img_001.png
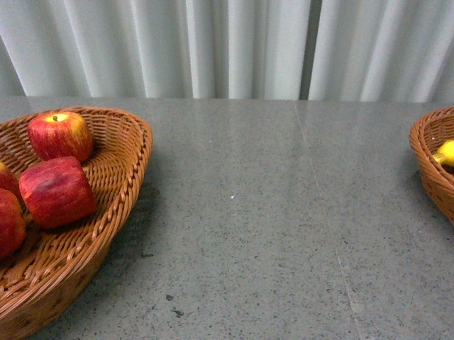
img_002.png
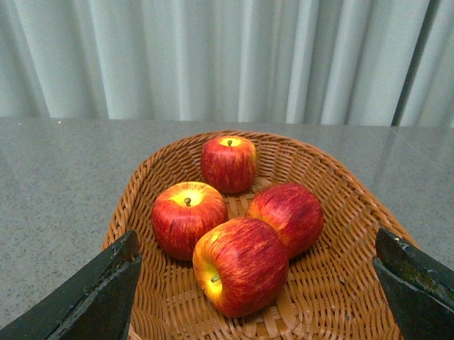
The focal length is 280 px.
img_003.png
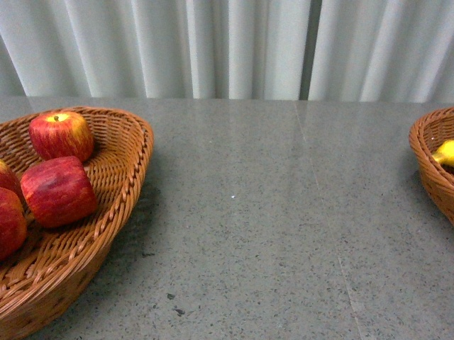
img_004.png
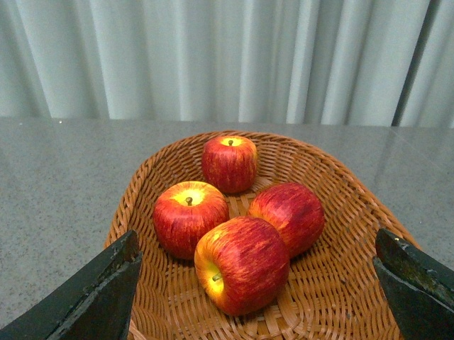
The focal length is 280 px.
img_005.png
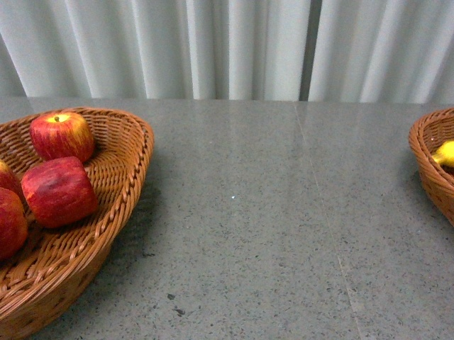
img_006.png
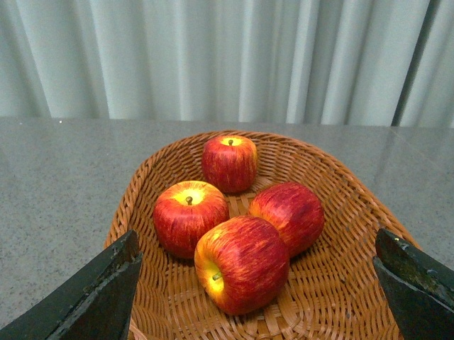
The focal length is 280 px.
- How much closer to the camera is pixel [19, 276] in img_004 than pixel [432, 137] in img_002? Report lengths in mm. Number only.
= 319
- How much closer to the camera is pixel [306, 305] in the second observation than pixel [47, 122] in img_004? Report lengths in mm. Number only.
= 394
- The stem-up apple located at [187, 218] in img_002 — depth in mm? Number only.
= 235
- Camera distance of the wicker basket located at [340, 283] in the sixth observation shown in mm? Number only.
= 249
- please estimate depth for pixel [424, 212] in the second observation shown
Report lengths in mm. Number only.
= 359
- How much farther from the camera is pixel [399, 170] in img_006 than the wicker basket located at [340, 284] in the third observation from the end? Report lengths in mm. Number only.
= 206
